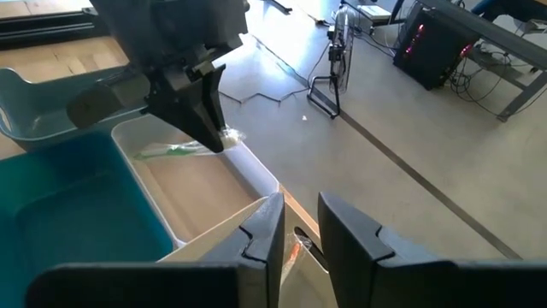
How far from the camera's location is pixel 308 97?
80.32 inches

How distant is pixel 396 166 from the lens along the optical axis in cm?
174.4

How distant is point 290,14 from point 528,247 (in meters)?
2.77

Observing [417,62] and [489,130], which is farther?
[417,62]

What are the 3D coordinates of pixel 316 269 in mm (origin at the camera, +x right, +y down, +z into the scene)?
(38, 116, 277)

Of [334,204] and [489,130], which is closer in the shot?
[334,204]

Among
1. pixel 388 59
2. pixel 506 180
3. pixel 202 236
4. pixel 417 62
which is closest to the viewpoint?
pixel 202 236

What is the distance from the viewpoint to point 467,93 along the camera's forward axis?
8.499ft

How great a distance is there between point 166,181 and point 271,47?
2277mm

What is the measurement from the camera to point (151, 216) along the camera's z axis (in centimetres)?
28.8

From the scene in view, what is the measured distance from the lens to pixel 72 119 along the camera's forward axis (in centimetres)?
18.5

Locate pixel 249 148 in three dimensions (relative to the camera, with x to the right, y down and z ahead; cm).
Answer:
(-16.7, -3.0, 161.4)

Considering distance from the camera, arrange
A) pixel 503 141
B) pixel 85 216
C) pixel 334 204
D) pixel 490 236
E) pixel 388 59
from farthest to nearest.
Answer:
1. pixel 388 59
2. pixel 503 141
3. pixel 490 236
4. pixel 85 216
5. pixel 334 204

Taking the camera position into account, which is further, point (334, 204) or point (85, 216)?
point (85, 216)

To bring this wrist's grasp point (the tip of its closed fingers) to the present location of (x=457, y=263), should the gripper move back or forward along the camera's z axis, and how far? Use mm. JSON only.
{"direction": "back", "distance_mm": 73}

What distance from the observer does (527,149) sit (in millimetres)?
2178

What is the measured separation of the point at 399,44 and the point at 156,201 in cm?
286.4

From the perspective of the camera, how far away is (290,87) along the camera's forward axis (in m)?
2.08

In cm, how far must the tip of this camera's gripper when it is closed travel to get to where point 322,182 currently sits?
146.3

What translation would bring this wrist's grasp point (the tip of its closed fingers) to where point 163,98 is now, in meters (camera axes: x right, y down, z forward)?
(-0.108, -0.065, 0.125)

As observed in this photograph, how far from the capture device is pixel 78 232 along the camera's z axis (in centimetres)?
30.6

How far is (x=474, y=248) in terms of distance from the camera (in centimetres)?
145.5

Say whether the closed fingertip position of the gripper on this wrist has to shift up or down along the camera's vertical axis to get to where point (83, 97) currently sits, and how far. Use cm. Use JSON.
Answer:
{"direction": "up", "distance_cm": 5.4}

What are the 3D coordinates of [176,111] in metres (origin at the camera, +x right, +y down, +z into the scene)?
(-0.091, -0.037, 0.247)

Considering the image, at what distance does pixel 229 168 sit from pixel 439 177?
69.26 inches

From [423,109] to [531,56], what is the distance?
84.9 cm

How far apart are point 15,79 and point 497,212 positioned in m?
2.16
